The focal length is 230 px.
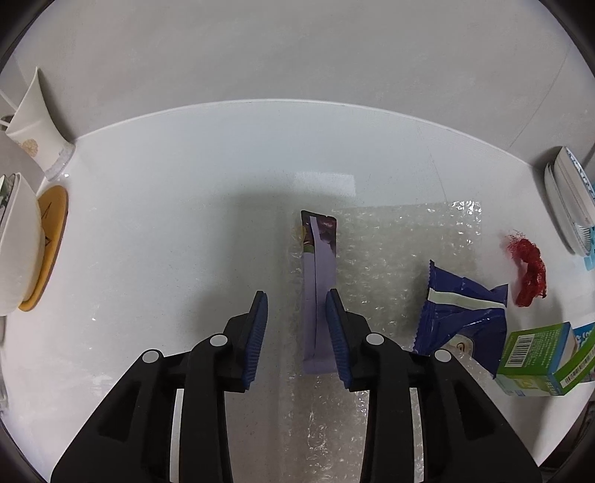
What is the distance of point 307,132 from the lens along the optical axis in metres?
0.207

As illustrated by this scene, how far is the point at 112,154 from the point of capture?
203 millimetres

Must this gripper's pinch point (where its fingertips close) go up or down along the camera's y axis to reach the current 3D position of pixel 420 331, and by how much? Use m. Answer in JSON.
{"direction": "down", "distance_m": 0.020}

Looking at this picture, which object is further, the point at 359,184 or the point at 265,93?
the point at 265,93

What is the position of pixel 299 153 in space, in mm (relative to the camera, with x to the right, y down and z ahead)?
(4, -82, 195)

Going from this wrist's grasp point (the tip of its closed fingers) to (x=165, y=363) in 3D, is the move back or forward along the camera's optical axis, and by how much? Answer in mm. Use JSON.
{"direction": "back", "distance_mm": 63}

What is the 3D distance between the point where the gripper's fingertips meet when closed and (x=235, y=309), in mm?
42

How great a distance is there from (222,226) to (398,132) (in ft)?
0.684

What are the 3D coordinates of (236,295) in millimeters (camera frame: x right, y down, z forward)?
(-39, 34, 146)

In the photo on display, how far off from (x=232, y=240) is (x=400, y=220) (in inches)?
5.18

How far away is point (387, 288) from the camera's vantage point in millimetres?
149

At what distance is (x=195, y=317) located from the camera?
0.457 ft

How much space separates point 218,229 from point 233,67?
18.2 cm

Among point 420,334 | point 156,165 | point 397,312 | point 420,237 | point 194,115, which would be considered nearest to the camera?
point 420,334

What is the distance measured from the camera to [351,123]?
0.216m

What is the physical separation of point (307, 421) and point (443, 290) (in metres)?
0.122

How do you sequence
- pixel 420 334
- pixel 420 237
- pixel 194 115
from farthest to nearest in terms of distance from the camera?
pixel 194 115 → pixel 420 237 → pixel 420 334

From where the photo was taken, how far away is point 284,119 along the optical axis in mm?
215

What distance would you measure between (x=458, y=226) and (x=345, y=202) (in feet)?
0.365

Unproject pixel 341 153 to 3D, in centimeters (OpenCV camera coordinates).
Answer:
(4.2, -8.4, 19.7)

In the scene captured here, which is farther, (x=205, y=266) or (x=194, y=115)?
(x=194, y=115)

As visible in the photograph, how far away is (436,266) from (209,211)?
7.25 inches

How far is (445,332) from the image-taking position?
109mm

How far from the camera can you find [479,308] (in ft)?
0.355

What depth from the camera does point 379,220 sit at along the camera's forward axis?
0.170 m

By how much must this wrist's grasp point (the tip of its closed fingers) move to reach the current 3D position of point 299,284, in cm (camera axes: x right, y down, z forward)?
(0.3, -0.8, 1.9)

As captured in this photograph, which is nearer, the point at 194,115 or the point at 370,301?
the point at 370,301
